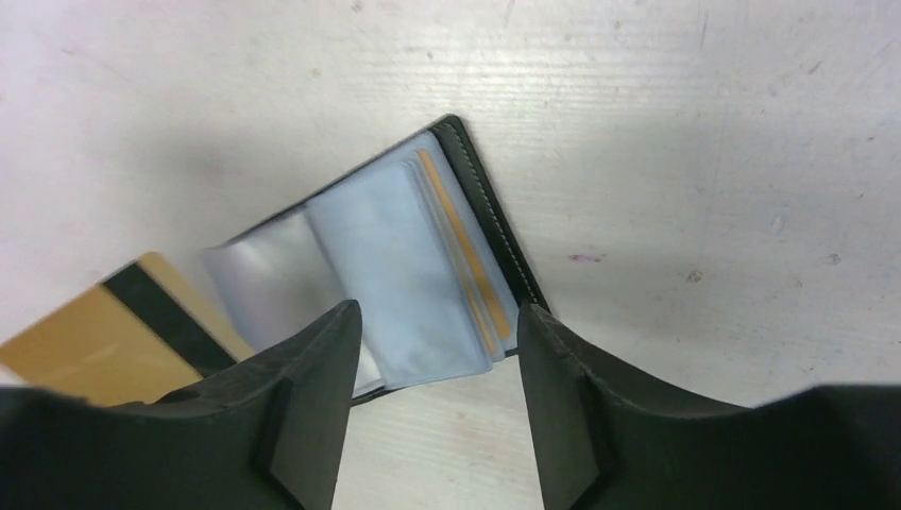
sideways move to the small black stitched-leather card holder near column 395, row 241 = Left by 1.9 cm.
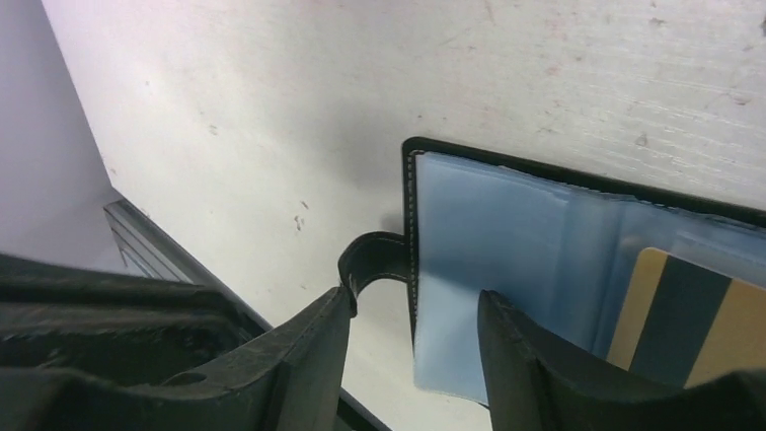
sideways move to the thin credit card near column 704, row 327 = Right by 6.6 cm.
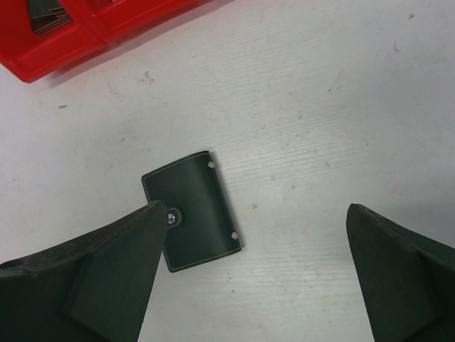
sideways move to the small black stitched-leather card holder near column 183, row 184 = Left by 7.4 cm.
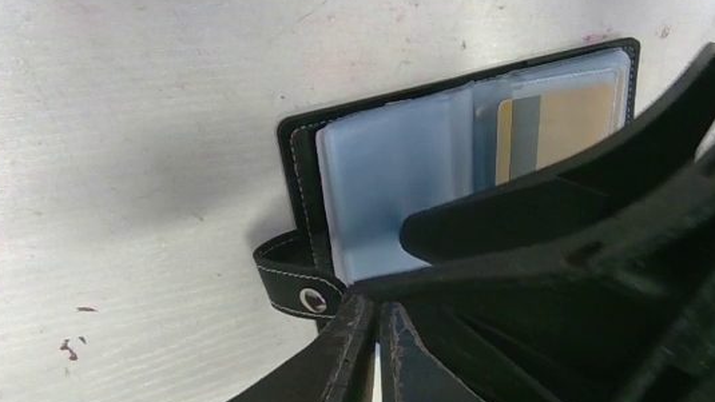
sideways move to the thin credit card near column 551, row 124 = Right by 6.6 cm.
